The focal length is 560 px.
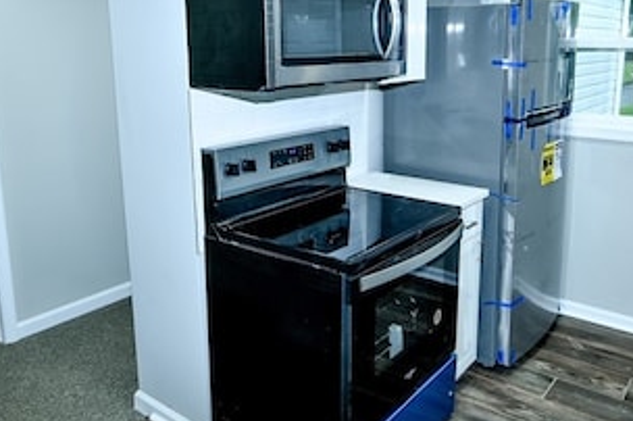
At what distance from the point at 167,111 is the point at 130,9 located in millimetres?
417

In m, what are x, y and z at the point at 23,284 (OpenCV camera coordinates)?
(-1.59, 0.38, 3.27)

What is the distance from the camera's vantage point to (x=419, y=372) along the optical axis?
224 cm

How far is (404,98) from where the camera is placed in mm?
2735

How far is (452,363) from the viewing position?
2463 millimetres

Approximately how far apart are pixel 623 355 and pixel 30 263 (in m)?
3.24

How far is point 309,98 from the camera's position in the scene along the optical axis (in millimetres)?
2408

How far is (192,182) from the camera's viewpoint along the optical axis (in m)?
2.03

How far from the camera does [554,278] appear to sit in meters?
3.09

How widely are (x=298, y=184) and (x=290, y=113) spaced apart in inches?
11.9

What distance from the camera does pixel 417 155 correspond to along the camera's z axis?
9.11ft

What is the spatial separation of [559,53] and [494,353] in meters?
1.50

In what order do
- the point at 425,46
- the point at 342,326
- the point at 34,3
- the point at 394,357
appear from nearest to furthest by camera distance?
the point at 342,326
the point at 394,357
the point at 425,46
the point at 34,3

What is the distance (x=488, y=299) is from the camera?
2724mm

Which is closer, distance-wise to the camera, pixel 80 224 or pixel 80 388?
pixel 80 388

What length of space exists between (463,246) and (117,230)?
2.23 meters

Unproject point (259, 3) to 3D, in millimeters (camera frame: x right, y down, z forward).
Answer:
(-168, -621, 1611)

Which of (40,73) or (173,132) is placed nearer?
(173,132)

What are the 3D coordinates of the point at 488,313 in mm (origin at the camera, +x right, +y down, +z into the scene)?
(847, 489, 2747)

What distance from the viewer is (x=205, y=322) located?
2224 mm

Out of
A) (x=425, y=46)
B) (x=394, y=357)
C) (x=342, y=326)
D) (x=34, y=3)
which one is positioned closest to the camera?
(x=342, y=326)

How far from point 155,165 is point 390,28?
3.40ft

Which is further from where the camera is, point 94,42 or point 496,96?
point 94,42
